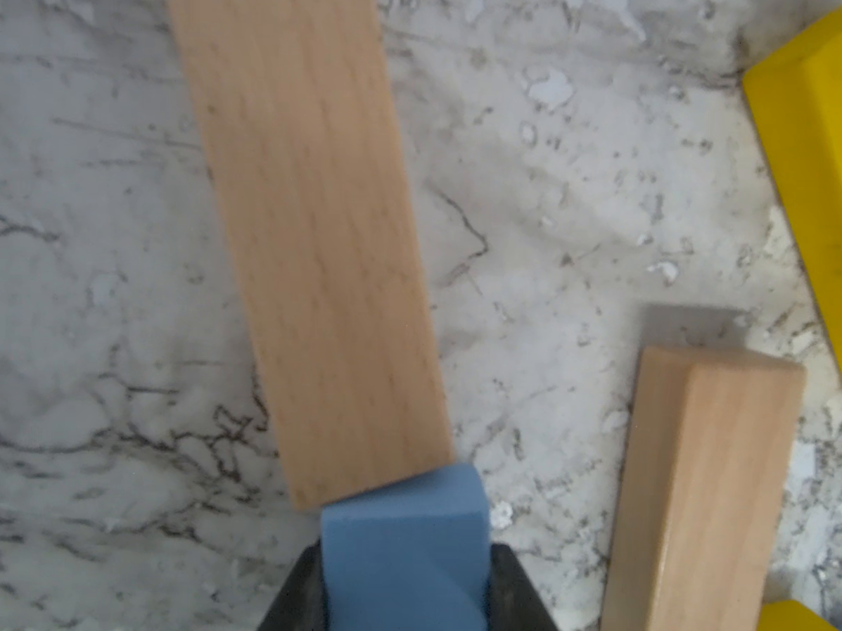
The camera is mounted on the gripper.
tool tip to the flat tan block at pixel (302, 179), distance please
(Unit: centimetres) 7.2 cm
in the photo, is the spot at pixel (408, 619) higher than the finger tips no
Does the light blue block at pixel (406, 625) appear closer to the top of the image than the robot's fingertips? no
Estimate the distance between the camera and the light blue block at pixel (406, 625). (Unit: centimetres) 8.1 cm
